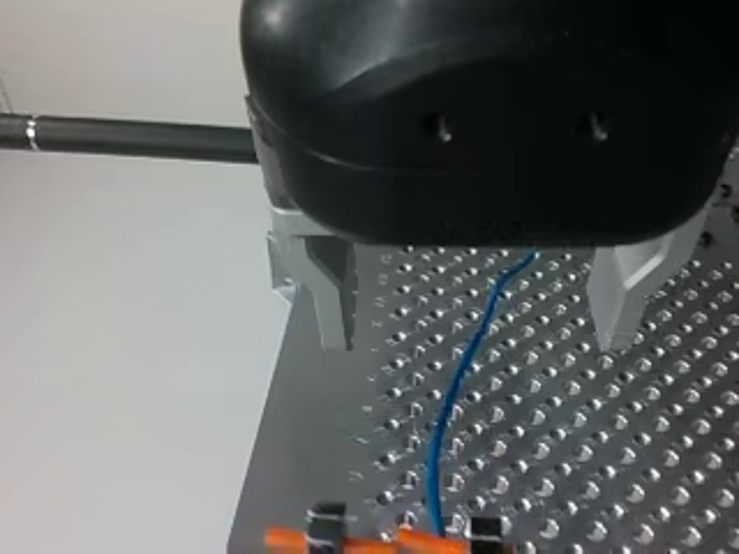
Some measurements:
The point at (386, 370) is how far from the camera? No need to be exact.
The camera's distance to the point at (386, 370) comes out to 361mm.
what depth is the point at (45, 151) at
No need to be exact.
Measured from the camera, the point at (45, 151) is 611mm away.
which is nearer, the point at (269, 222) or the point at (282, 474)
Comparing the point at (269, 222) and the point at (282, 474), the smaller distance from the camera belongs to the point at (282, 474).
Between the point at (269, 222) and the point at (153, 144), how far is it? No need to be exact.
Measured in 3D, the distance from the point at (153, 144) to the point at (269, 222) is 171mm.
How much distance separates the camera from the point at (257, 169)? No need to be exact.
The depth of the point at (257, 169) is 551mm.
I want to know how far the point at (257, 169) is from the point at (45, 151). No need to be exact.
The Euclidean distance from the point at (257, 169) to the point at (45, 151) measures 193mm.
